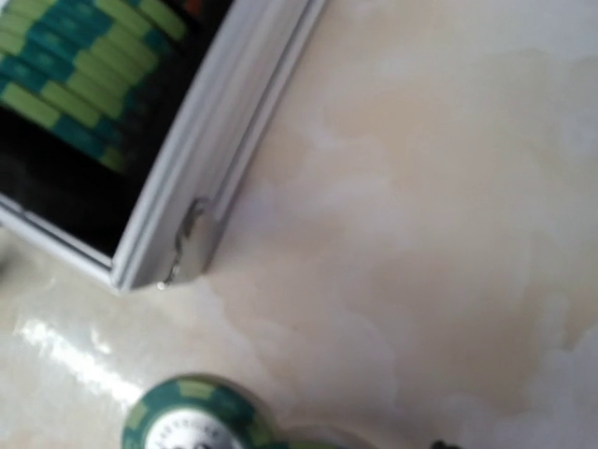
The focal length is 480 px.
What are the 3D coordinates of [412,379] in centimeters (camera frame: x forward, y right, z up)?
(9.7, 2.5, -3.3)

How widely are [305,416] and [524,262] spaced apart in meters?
0.06

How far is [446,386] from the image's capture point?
0.10 m

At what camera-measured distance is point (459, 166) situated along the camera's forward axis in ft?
0.32

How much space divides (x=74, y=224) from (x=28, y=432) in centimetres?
7.8

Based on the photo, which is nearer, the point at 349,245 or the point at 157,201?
the point at 157,201

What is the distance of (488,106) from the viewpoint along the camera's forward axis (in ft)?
0.32

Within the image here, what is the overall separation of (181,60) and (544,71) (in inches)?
2.99

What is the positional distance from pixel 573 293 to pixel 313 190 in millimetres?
60

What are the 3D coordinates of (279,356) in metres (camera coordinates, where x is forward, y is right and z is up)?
(0.104, -0.003, -0.029)

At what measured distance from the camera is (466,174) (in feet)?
0.32

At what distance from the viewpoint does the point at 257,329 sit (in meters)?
0.10

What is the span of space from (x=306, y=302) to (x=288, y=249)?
1.2 cm

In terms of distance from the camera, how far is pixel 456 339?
96mm

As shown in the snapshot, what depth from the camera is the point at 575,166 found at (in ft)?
0.30

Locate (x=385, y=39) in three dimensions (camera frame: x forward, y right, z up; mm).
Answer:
(102, 20, 41)

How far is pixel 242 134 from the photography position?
0.10 metres

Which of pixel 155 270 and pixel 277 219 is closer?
pixel 155 270

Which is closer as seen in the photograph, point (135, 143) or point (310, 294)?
point (135, 143)

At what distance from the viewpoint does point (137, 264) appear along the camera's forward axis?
77mm
